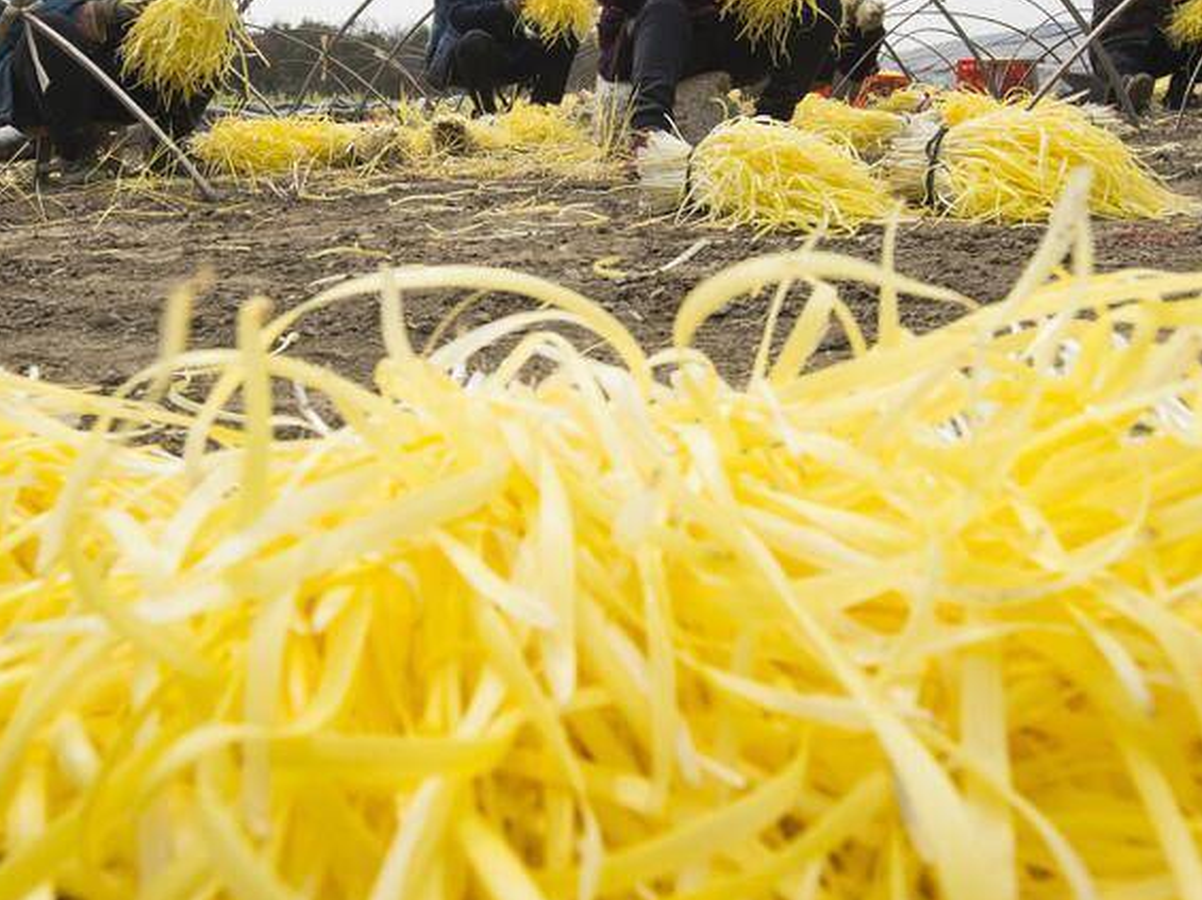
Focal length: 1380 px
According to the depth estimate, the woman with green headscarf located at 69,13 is 12.4 feet from the camera.
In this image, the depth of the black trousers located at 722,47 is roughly 12.6 feet.
